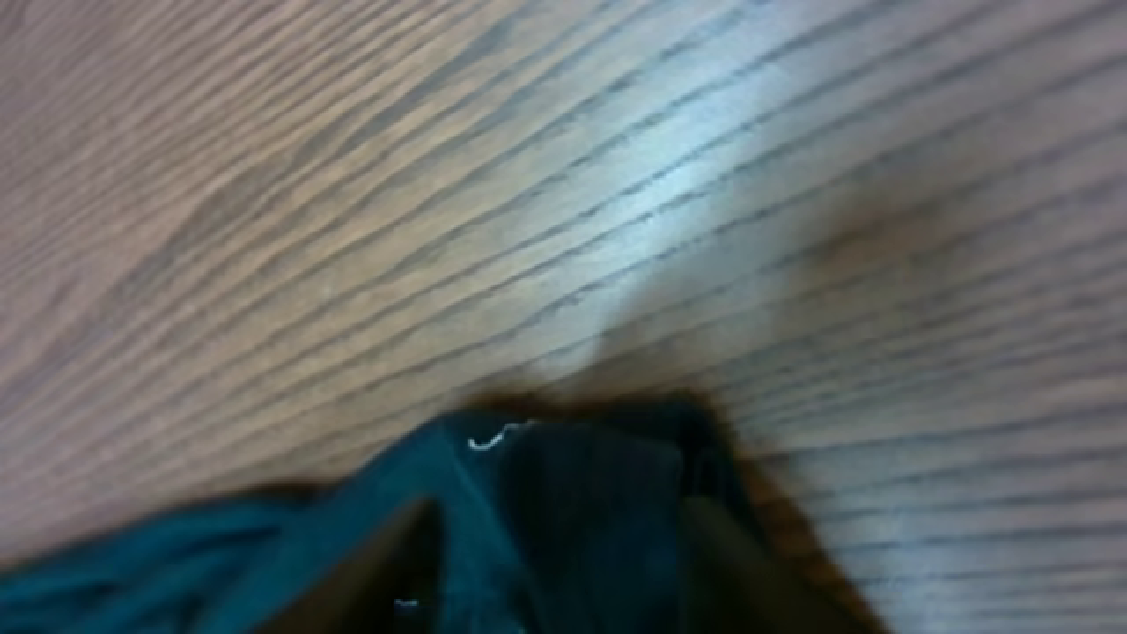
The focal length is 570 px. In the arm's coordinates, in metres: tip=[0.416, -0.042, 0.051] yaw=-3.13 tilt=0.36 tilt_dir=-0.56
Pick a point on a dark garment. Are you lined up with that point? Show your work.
Dark garment: at (557, 493)
Where the gripper would land: (605, 436)
Gap right in the picture ≈ -0.008 m
Gap up in the picture ≈ -0.010 m
Picture right, in the arm's axes = (cos(yaw), sin(yaw)) = (cos(-3.13), sin(-3.13)) = (-1.000, -0.012)
Picture up, in the arm's axes = (-sin(yaw), cos(yaw)) = (0.012, -1.000)
Move = gap right × picture right + gap up × picture up = -0.008 × (-1.000, -0.012) + (-0.010) × (0.012, -1.000) = (0.008, 0.010) m
New position = tip + move = (0.416, -0.042) + (0.008, 0.010) = (0.424, -0.032) m
Distance to move = √(0.008² + 0.010²) = 0.013 m
Lined up (within 0.02 m)? 0.013 < 0.02, so yes
